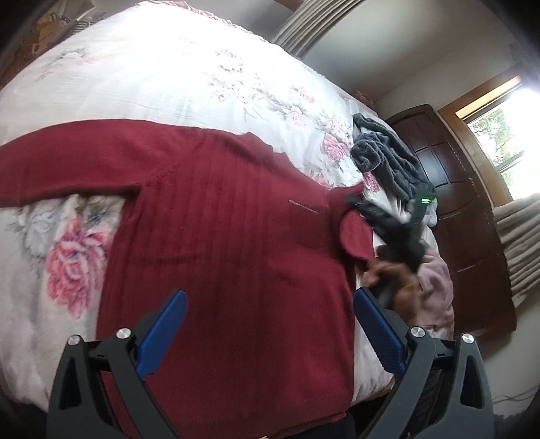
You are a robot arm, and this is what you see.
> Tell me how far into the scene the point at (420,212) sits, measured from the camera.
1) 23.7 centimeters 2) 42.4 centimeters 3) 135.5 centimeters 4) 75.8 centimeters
1)
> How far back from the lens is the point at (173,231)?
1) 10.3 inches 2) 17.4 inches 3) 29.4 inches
1)
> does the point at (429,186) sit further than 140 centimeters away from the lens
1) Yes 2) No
2)
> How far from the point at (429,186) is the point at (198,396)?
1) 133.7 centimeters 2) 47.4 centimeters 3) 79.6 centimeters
1)
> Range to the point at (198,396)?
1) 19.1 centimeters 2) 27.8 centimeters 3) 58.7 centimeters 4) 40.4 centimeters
1)
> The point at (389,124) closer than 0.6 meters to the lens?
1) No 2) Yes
1)
